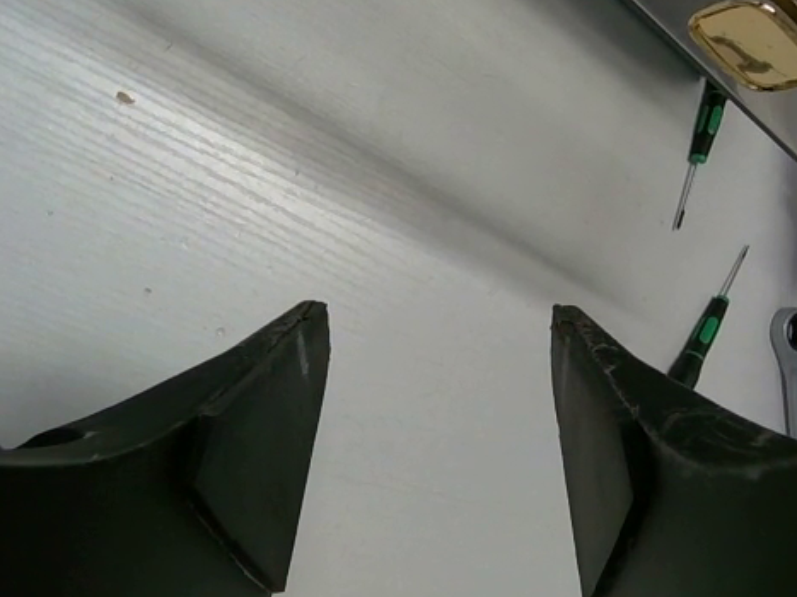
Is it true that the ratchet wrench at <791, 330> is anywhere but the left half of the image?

Yes

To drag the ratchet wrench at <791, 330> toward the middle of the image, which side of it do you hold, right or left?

Left

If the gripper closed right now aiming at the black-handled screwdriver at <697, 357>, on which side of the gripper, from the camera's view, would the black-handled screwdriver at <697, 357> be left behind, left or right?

Right

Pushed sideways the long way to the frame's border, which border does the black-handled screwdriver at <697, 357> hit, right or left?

Left

